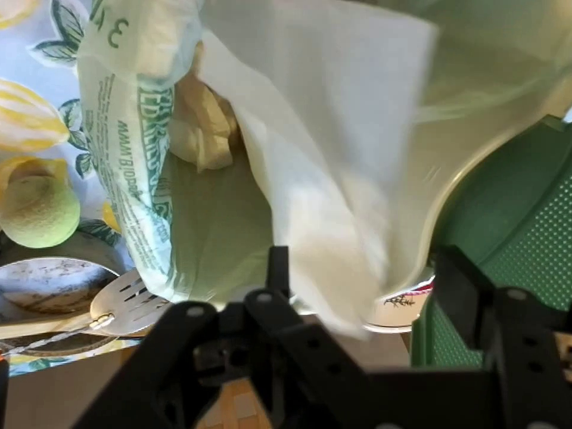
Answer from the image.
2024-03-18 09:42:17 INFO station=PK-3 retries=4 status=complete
Q: distance between the slotted turner located at column 128, row 301 and the point located at column 43, row 286, in inches?
4.8

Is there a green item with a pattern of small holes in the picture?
Yes, there is.

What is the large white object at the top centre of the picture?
A piece of paper towel.

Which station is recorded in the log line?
PK-3

Need depth of the slotted turner located at column 128, row 301 from the camera. Answer in inches.
18.7

depth check: the point located at column 43, row 286 beyond the surface at column 148, row 99? Write 1 for yes and 0 for no.
1

How far is the surface at column 428, row 90 from me, looking through this camera, in inches?
8.9

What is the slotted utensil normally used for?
Turning or lifting food while cooking.

